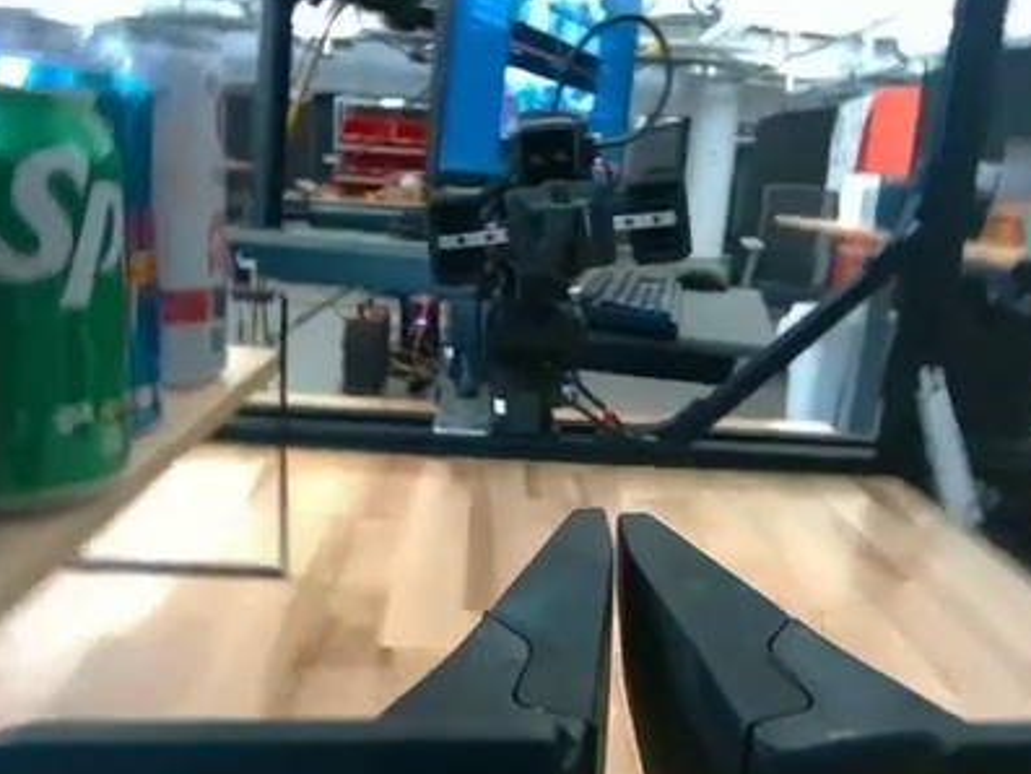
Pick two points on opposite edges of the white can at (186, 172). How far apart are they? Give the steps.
Actual size ≈ 14.8 cm
Opposite edges: (178, 49), (202, 380)
Size in the image = √((202 - 178)² + (380 - 49)²) = 332 px
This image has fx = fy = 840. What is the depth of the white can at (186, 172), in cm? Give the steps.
Distance = focal length × actual size / size in the image = 840 × 14.8 / 332 = 37.4 cm
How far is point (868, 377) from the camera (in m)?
0.835
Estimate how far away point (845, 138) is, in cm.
364.7
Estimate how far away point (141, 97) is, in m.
0.305
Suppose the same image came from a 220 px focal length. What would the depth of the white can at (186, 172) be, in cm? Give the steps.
Distance = focal length × actual size / size in the image = 220 × 14.8 / 332 = 9.8 cm
